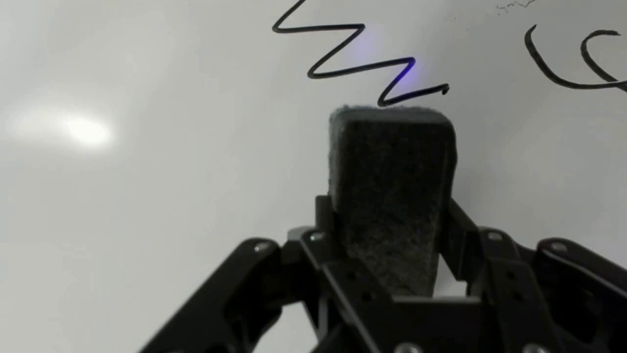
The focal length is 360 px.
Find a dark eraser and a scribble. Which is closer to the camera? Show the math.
Dark eraser: at (394, 161), depth ~ 14.2 cm
Scribble: at (362, 67), depth ~ 23.6 cm
Depths: 14.2 < 23.6
Answer: dark eraser
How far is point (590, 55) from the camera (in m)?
0.228
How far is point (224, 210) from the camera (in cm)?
23.6
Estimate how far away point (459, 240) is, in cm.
13.6
